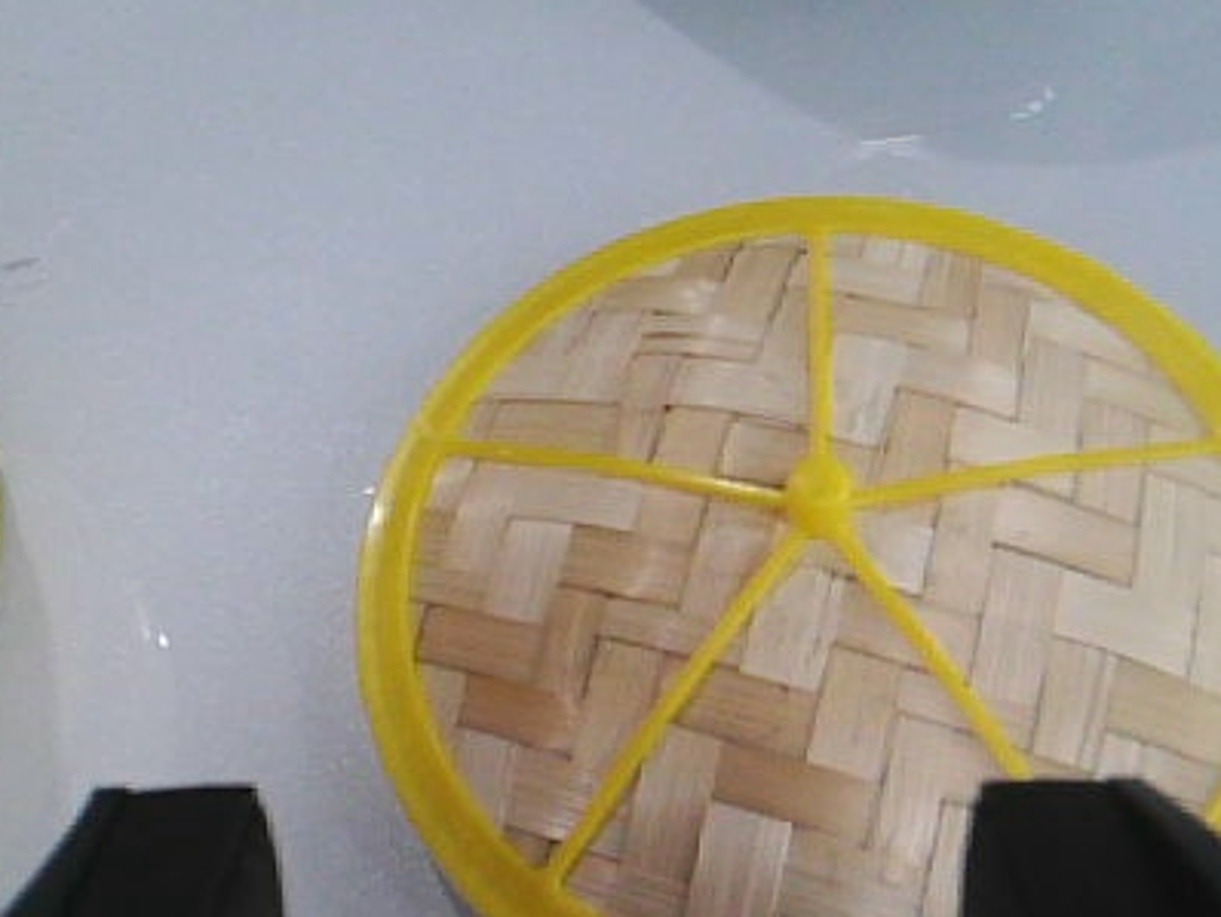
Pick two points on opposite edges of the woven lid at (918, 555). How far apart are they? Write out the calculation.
Actual size ≈ 21.9 cm
Opposite edges: (449, 869), (1217, 357)
Apparent size = √((1217 - 449)² + (869 - 357)²) = 923 px
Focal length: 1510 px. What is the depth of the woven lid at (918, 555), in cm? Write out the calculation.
Depth = focal length · actual size / apparent size = 1510 · 21.9 / 923 = 35.8 cm
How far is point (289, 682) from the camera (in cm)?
37.6
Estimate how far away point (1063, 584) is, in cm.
32.8
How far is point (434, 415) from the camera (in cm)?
38.6
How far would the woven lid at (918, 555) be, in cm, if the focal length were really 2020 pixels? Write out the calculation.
Depth = focal length · actual size / apparent size = 2020 · 21.9 / 923 = 47.9 cm
